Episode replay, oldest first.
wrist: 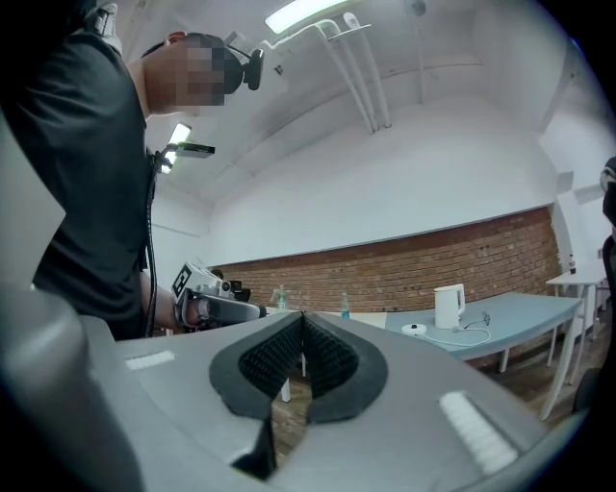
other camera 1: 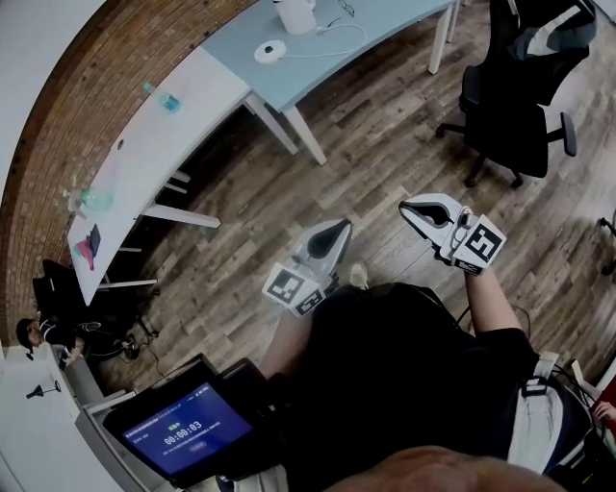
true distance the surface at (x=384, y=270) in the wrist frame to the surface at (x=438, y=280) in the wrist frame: 0.49 m.
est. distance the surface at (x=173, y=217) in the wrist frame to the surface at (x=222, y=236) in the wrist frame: 1.28 m.
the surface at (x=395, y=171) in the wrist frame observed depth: 1.23 m.
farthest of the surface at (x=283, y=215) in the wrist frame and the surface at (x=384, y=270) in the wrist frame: The surface at (x=283, y=215) in the wrist frame.
